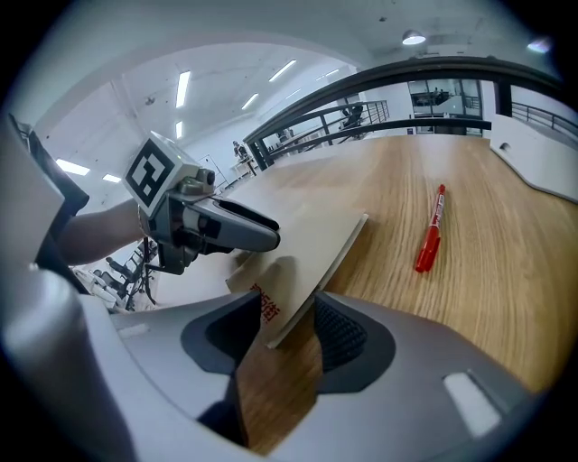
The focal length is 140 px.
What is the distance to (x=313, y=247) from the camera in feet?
0.493

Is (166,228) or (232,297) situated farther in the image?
(166,228)

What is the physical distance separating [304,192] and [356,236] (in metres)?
0.170

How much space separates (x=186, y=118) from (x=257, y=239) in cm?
662.9

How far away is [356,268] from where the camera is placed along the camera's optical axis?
0.379 ft

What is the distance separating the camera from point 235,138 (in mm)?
5504

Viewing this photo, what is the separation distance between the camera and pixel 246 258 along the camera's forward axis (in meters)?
0.203

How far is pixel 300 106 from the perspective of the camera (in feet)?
1.822

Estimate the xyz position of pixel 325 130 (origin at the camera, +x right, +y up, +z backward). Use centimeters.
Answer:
(57.1, 145.4, -178.5)

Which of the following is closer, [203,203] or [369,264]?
[369,264]

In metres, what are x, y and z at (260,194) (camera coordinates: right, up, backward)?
(-0.085, 0.099, -0.415)

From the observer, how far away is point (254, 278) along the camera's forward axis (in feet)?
0.500

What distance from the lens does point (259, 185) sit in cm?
50.9

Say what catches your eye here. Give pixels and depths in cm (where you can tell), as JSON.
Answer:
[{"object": "pen", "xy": [430, 229]}, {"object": "envelope", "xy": [307, 239], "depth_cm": 16.4}]

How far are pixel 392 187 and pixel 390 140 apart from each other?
0.307 meters

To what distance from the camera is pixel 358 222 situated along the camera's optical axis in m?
0.146

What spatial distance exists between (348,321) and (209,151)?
7.036m

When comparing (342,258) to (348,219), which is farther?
(348,219)
